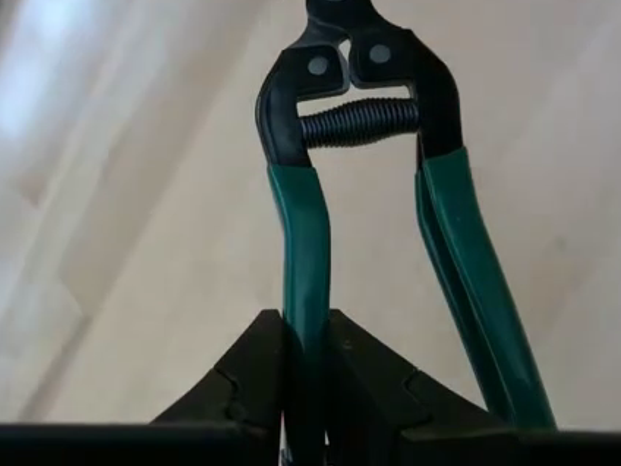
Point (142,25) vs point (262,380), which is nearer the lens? point (262,380)
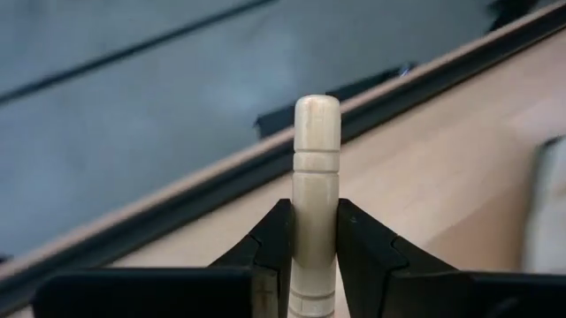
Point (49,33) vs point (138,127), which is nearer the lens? point (138,127)
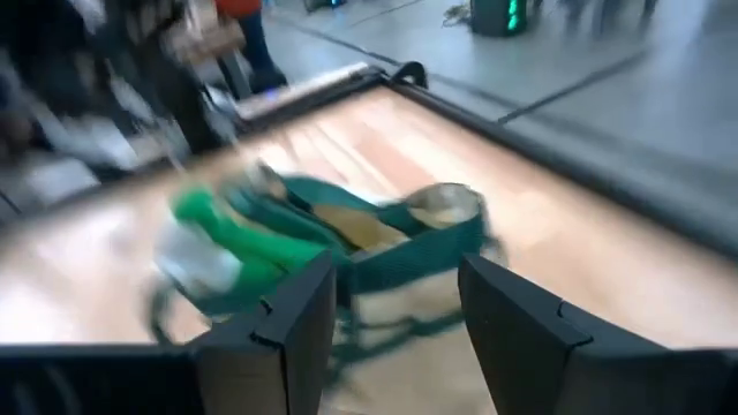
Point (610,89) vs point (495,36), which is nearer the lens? point (610,89)
